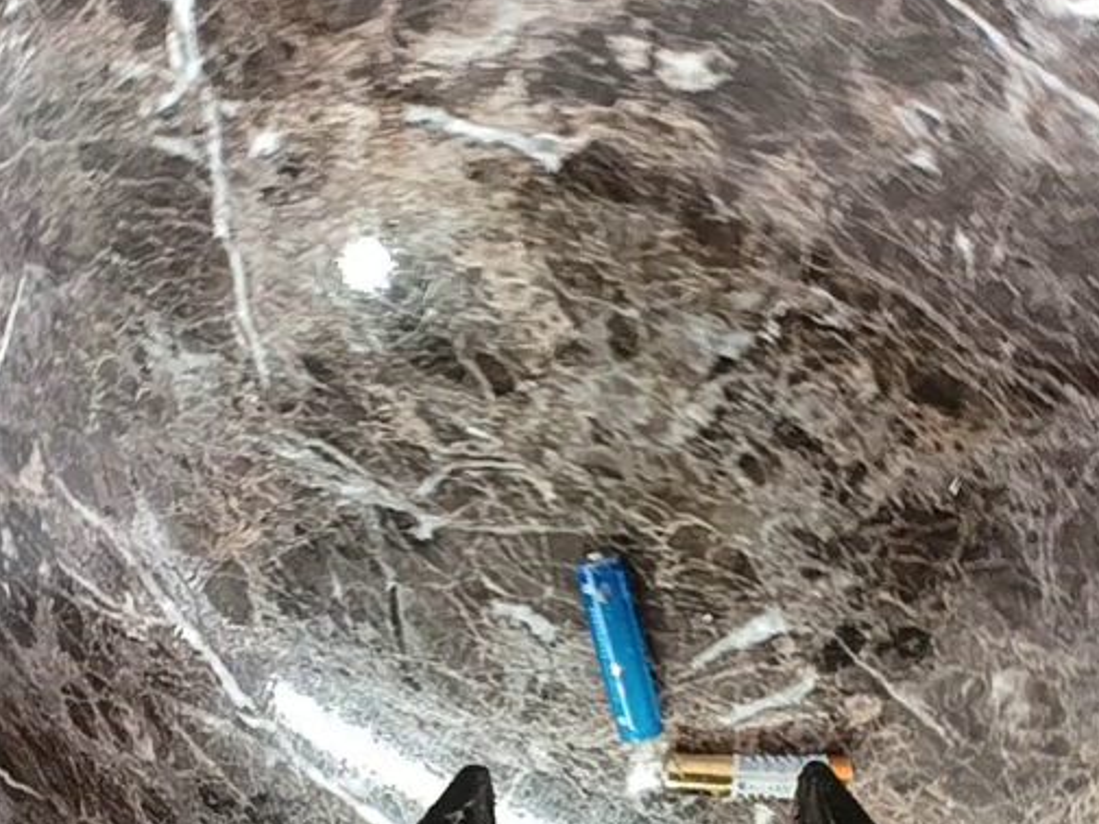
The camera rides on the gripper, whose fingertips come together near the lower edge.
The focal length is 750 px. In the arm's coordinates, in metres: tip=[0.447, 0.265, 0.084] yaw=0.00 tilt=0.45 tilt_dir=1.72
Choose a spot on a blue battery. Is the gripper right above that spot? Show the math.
Blue battery: pixel (605, 591)
Spot straight below the gripper: (665, 653)
Gap right in the image ~ -0.012 m
Gap up in the image ~ 0.016 m
Image right, in the arm's axes = (cos(yaw), sin(yaw)) = (cos(0.00), sin(0.00)) = (1.000, 0.000)
Image up, in the arm's axes = (-sin(yaw), cos(yaw)) = (0.000, 1.000)
Move = gap right * image right + gap up * image up = -0.012 * (1.000, 0.000) + 0.016 * (0.000, 1.000) = (-0.012, 0.016) m
Goal = tip + move = (0.447, 0.265) + (-0.012, 0.016) = (0.435, 0.281) m
Length of the move = sqrt((-0.012)**2 + 0.016**2) = 0.02000 m
Lined up (within 0.02 m)? 0.02000 >= 0.02, so no
